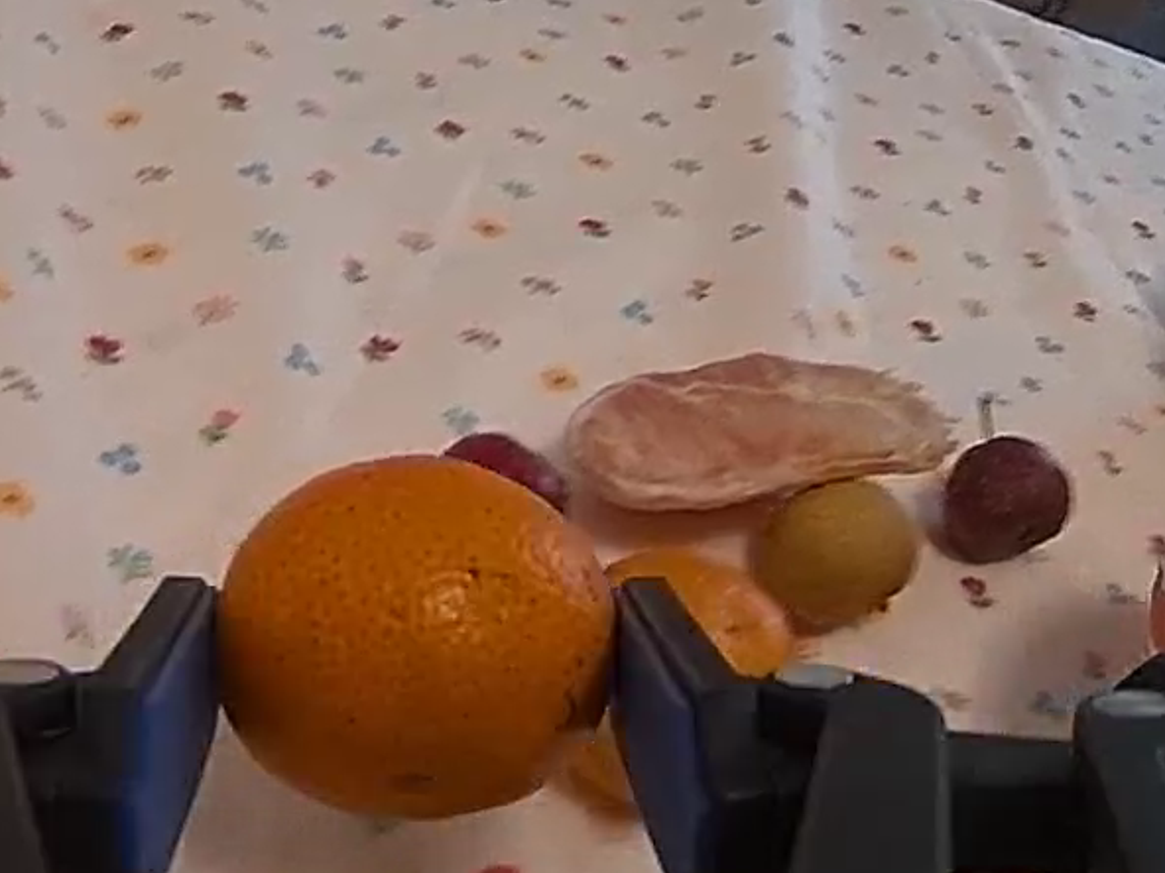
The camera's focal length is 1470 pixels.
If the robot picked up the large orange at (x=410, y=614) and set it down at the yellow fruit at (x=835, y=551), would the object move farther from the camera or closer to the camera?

farther

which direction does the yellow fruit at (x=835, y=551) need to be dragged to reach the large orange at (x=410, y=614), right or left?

left

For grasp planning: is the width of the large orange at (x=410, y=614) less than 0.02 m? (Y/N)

N

